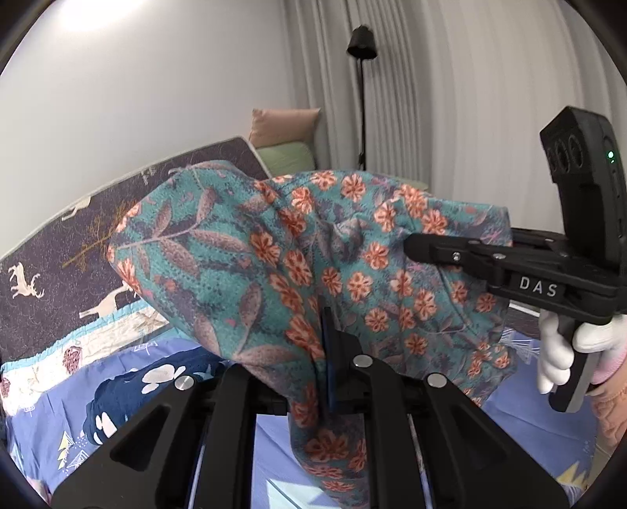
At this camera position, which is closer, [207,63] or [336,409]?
[336,409]

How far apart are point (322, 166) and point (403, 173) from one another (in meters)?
0.52

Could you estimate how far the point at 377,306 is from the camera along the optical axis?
14.0cm

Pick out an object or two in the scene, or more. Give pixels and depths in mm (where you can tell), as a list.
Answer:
- floor lamp (363, 78): 922 mm
- teal floral garment (314, 259)

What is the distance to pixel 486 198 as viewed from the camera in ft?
2.62

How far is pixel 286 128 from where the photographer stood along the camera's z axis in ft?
3.67

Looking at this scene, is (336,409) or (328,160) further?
(328,160)

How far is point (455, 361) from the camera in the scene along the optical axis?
135mm

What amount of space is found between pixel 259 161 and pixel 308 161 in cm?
30.5

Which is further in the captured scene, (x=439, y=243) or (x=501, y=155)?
(x=501, y=155)

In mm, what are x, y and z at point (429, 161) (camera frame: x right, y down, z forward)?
(522, -416, 920)

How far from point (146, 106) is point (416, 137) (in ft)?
4.06

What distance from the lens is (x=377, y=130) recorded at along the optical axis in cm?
102.8

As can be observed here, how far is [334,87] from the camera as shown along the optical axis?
1054mm

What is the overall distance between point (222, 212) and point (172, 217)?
0.065 feet

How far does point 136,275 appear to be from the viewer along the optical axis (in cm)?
6.9

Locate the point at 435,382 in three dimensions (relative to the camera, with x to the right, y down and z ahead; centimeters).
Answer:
(4.0, 4.0, 6.2)

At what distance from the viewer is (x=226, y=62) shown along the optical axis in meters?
0.92
